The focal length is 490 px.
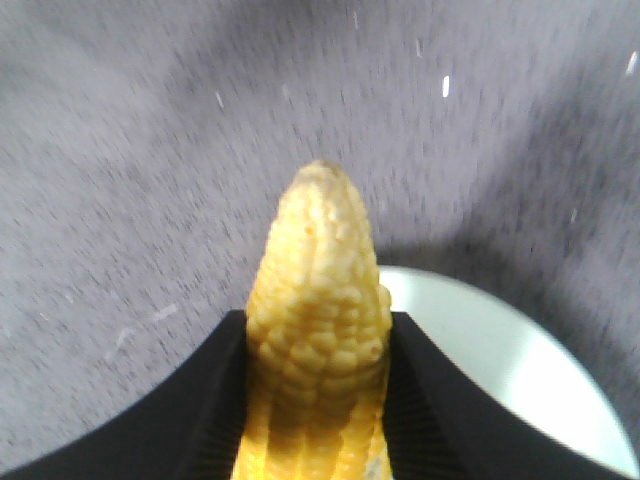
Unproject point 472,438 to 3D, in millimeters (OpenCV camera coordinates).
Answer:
(22, 30, 70)

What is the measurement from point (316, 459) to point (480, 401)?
0.130ft

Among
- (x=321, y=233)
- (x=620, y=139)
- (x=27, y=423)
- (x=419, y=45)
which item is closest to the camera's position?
(x=321, y=233)

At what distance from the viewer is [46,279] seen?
0.30 meters

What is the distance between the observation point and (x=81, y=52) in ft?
0.99

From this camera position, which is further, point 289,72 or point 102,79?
point 102,79

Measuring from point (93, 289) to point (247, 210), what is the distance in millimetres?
105

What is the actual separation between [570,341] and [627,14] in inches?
5.80

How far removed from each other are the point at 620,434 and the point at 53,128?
0.33 meters

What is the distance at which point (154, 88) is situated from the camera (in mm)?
286

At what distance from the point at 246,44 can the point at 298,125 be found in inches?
2.21

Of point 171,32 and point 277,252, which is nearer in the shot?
point 277,252

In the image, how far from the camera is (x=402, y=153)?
243 millimetres

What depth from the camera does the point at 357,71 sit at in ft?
0.83

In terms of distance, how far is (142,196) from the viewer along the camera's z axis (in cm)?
28.3

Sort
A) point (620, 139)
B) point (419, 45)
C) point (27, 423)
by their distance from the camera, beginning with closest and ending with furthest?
1. point (620, 139)
2. point (419, 45)
3. point (27, 423)

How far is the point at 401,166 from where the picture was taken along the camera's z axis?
0.24 metres

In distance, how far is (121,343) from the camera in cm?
28.0

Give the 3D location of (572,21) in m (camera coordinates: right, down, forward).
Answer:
(0.117, -0.092, 0.228)

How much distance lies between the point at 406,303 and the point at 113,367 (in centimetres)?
17.2

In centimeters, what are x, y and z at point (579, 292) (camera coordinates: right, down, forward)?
(11.4, 3.1, 21.6)

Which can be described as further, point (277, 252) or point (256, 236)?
point (256, 236)

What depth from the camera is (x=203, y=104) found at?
0.908 feet
